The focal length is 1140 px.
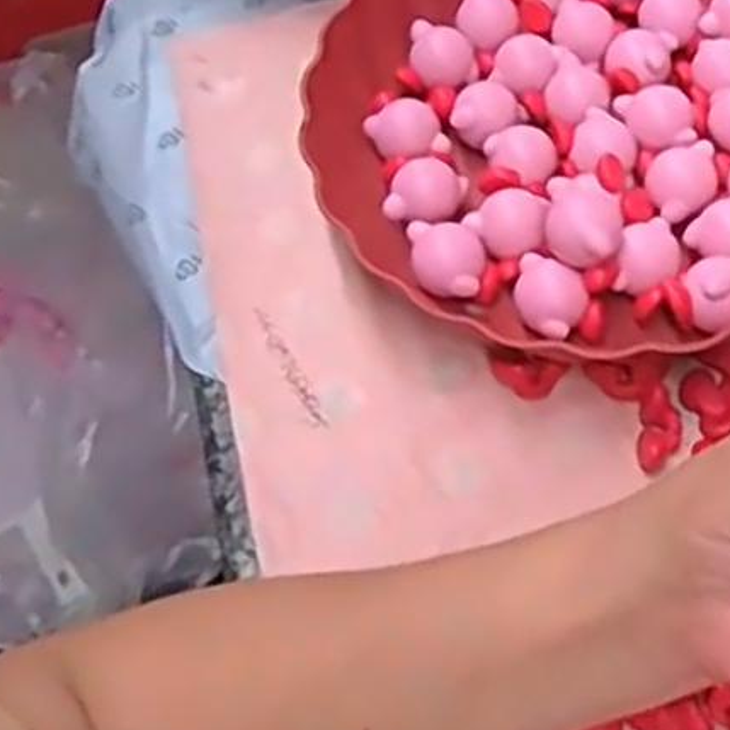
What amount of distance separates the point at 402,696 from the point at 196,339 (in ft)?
0.639

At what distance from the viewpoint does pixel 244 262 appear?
48.9 centimetres

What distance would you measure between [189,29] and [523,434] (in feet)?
0.889

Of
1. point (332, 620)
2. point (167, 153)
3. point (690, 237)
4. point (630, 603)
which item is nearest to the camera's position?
point (630, 603)

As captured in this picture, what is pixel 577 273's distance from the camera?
43.3cm

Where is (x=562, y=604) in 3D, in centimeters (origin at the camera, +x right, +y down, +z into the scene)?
(5.5, 6.6, 32.2)

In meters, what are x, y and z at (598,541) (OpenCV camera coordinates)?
(0.066, 0.049, 0.324)

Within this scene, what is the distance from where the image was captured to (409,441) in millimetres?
444

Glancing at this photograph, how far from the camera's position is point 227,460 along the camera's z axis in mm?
455

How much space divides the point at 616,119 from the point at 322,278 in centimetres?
14.0

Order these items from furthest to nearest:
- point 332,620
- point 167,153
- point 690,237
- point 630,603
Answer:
point 167,153 > point 690,237 > point 332,620 > point 630,603

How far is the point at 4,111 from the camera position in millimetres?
1274

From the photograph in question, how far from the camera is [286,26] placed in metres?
0.538

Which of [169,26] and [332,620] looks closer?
[332,620]

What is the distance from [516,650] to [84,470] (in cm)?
73.6

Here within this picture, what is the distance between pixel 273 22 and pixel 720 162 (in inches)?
8.93

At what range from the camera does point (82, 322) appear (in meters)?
1.135

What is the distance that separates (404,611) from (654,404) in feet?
0.440

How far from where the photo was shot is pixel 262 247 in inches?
19.24

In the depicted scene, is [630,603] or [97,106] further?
[97,106]

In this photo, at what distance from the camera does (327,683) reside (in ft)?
1.118

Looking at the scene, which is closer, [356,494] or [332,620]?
[332,620]

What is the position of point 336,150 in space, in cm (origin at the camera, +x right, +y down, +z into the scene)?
(-1.2, -9.1, 47.7)
